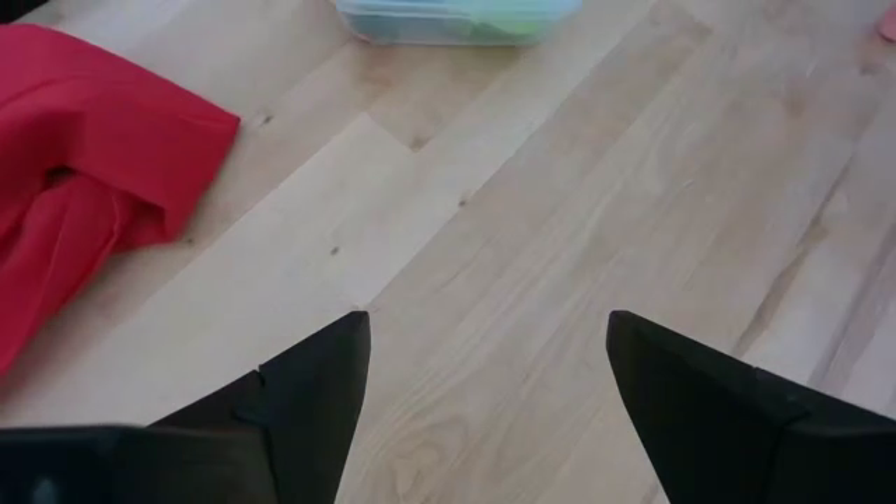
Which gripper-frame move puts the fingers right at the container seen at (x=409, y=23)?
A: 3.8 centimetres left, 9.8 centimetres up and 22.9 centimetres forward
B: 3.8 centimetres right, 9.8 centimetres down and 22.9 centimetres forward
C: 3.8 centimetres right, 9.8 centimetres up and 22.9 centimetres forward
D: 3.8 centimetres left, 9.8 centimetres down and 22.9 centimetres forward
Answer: A
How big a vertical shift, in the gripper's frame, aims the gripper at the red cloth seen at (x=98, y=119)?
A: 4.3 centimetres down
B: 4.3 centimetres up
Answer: B
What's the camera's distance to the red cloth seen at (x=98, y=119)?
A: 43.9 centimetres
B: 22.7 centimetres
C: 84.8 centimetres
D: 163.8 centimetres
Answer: B
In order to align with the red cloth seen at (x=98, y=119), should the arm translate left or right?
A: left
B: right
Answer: A
